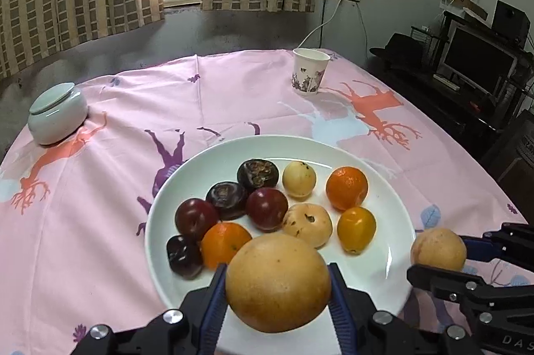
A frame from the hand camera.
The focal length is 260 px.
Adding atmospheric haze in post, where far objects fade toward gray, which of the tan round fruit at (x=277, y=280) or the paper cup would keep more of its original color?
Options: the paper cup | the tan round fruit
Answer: the tan round fruit
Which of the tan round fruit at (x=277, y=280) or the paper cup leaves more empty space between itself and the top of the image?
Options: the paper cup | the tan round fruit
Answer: the tan round fruit
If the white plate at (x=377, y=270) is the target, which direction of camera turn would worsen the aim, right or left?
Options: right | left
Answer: left
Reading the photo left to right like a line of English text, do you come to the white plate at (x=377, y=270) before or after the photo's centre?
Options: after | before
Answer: after
